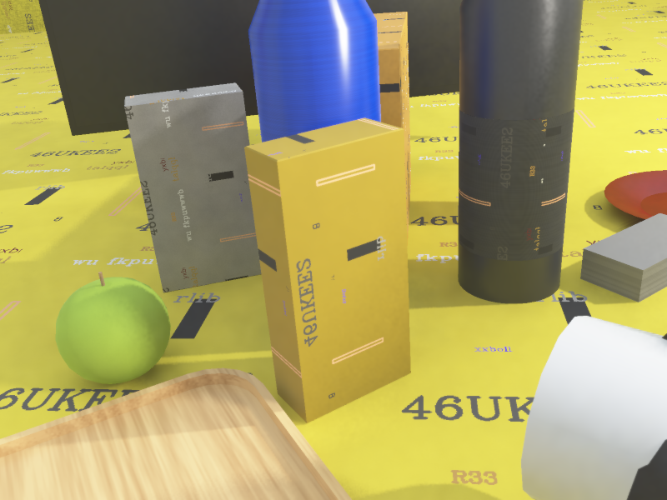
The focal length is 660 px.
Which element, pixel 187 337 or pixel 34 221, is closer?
pixel 187 337

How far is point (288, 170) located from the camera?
1.176 feet

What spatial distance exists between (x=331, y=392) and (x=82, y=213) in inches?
20.31

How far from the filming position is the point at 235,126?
1.858 ft

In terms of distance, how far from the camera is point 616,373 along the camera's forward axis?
0.893ft

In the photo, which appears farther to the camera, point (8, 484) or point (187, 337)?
point (187, 337)

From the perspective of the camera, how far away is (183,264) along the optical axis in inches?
23.77

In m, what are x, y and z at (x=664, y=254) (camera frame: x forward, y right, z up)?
(0.543, 0.273, -0.004)

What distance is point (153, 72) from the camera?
0.845 m

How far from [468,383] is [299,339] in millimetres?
131

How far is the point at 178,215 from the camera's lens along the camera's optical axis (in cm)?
58.4

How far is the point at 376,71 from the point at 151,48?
0.483 meters

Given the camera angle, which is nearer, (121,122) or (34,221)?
(34,221)

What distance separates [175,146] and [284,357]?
23.0 cm

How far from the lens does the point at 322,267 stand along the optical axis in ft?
1.292

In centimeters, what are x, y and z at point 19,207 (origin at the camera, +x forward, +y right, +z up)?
(85.6, -40.8, 5.5)

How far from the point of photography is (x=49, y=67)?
6.603ft

